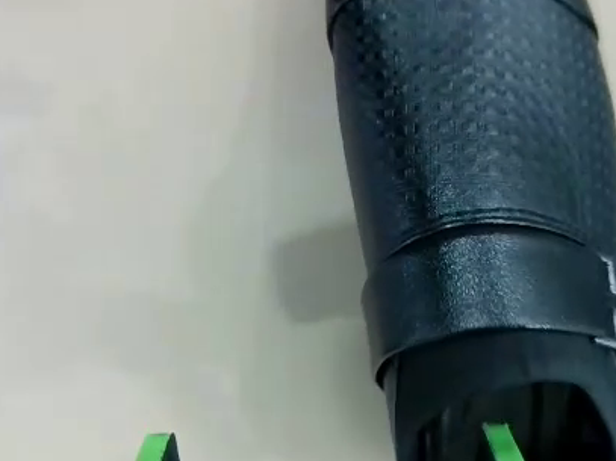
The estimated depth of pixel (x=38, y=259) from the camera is 23.5 centimeters.
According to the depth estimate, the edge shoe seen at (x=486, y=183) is 12.9 centimeters from the camera.
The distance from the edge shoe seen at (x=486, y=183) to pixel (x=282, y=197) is 9.4 centimeters.
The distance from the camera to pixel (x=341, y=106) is 16.0 centimeters.
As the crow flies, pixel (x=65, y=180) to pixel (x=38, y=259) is 4.3 centimeters.
